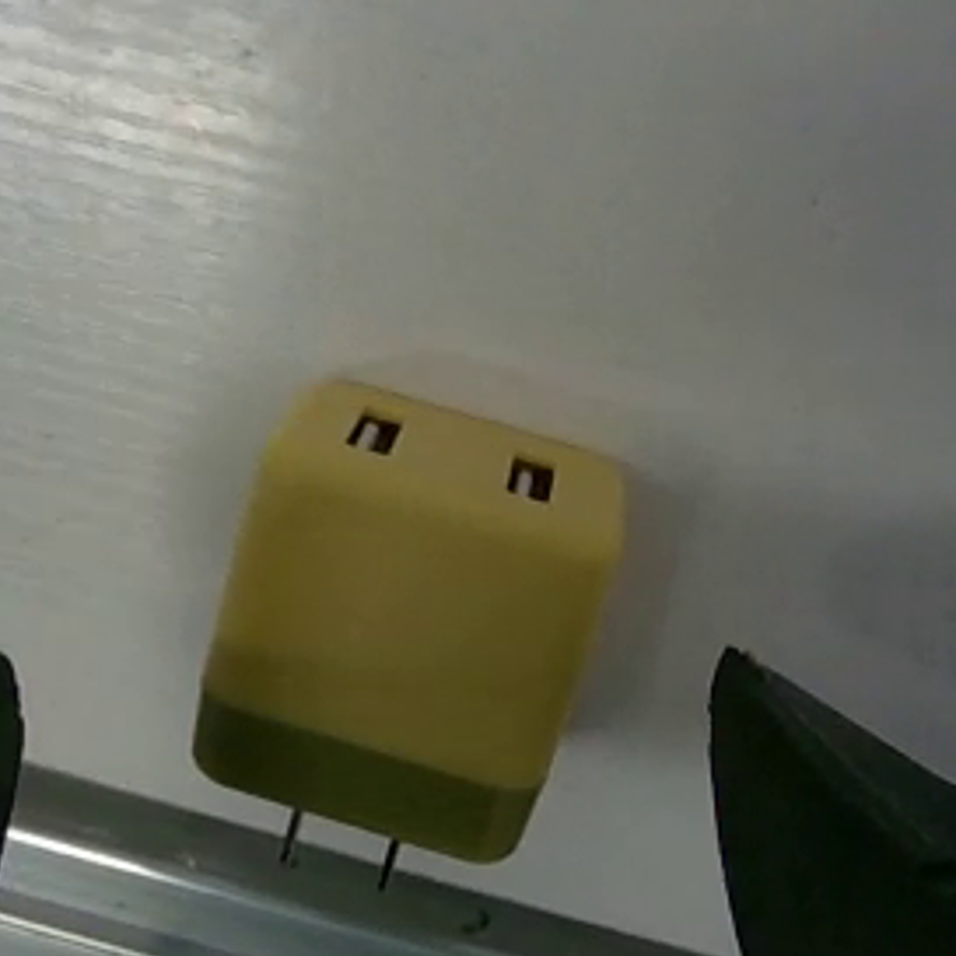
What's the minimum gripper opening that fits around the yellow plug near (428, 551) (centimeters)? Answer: 3.8cm or so.
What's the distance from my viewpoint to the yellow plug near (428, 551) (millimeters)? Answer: Somewhere near 144mm.
